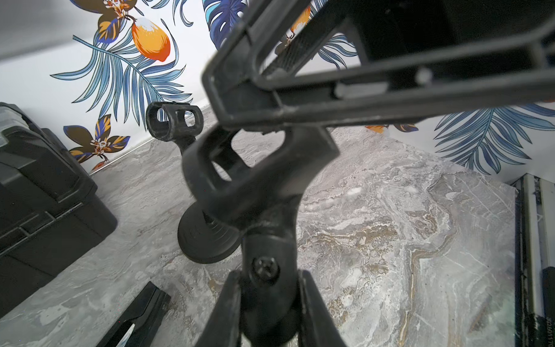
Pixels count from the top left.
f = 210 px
Prompt: Depth estimate for the surface at (x=169, y=324), please. (in centimeters) Digits only.
Response: 27.2

Prompt: How far off is the surface at (x=339, y=264) from whoever took this picture? (in centimeters) Digits only.
Response: 32.4

Prompt: The surface at (x=483, y=178) is how far from the camera? (in centimeters) Digits only.
Response: 43.7

Prompt: For the surface at (x=110, y=249) and the surface at (x=476, y=156), which is farther from the camera?
Response: surface at (x=476, y=156)

Prompt: Taking 30 cm as the threshold, is the surface at (x=136, y=108) beyond it from the camera?
Response: yes

Prompt: i need the depth for the surface at (x=457, y=239)
(in centimeters) Digits only.
Response: 35.3

Prompt: How far are the surface at (x=476, y=156) and the surface at (x=169, y=324) from each other? (in centimeters) Digits only.
Response: 66.4

